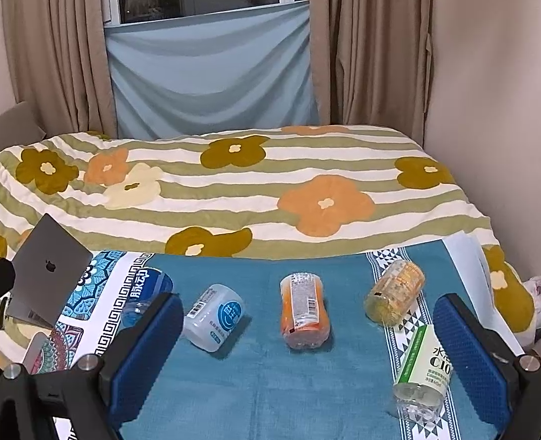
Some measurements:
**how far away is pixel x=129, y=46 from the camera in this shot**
51.1 inches.

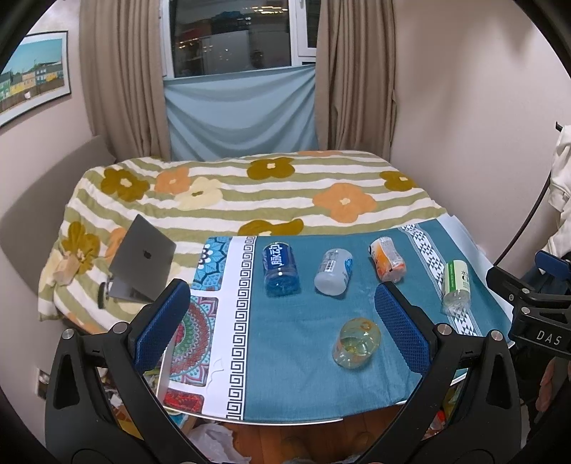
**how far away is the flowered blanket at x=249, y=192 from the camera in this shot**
39.8 inches.

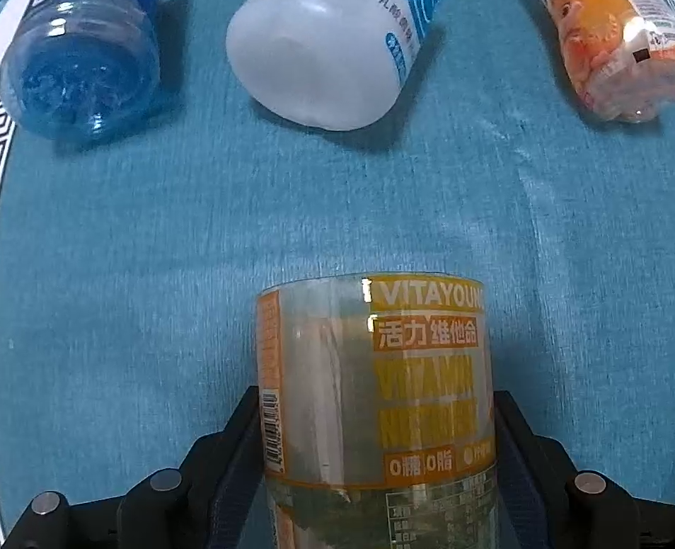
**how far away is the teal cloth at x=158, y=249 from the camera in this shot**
5.7 inches.

